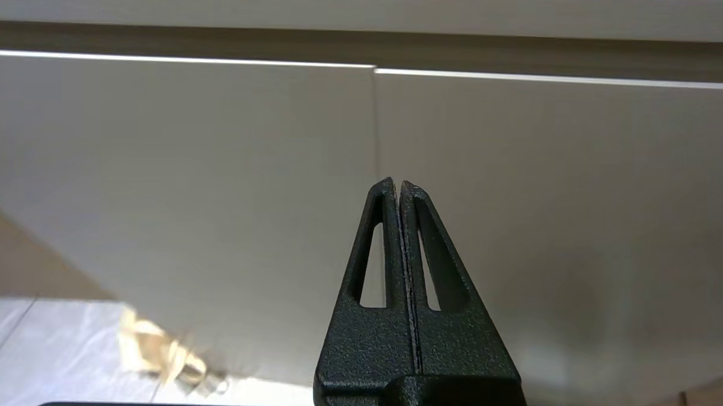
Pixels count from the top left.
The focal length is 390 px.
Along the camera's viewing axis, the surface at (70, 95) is 31.9cm out.
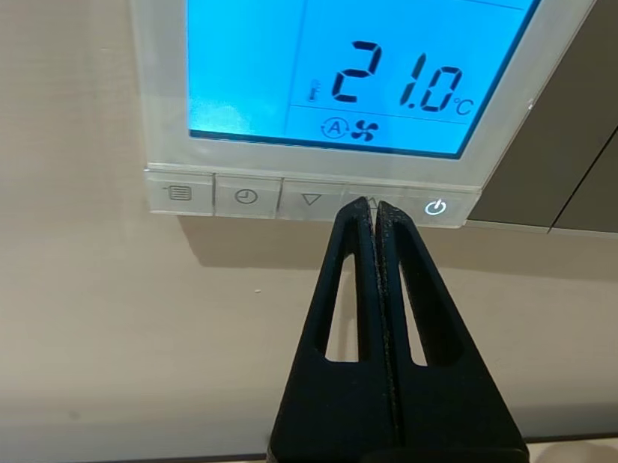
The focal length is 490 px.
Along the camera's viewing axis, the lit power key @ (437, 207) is 13.1cm out.
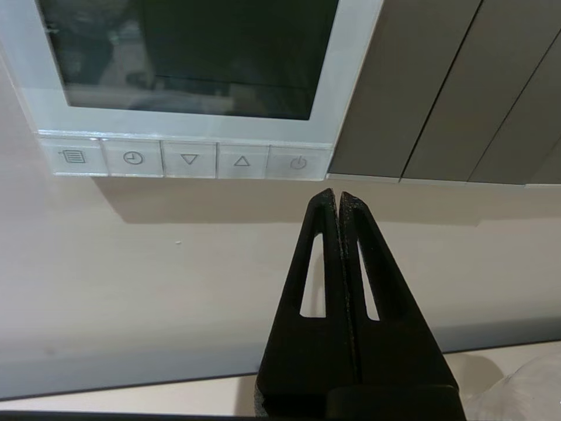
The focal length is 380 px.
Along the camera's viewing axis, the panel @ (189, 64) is 9.9cm out.
